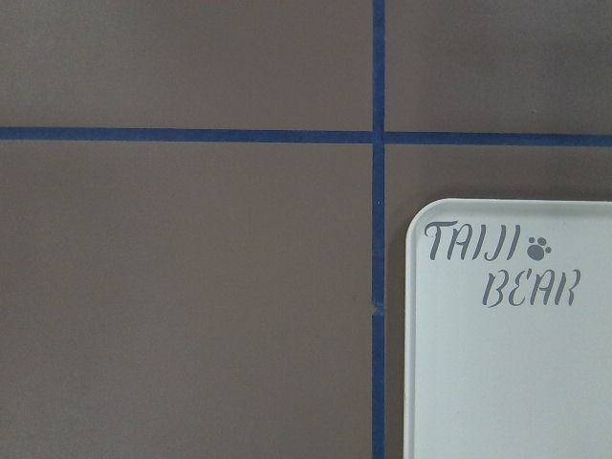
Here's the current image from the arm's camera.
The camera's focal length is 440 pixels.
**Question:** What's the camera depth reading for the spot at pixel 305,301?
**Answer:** 352 millimetres

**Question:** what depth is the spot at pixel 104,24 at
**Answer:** 346 millimetres

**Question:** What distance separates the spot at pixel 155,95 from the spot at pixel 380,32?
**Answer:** 184 millimetres

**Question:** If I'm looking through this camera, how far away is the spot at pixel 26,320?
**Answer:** 342 millimetres

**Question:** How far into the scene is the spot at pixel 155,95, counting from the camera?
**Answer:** 347 millimetres

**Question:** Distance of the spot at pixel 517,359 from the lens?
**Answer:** 356 millimetres

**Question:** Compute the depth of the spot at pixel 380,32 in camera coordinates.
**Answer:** 355 millimetres

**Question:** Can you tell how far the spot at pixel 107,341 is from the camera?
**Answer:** 345 millimetres

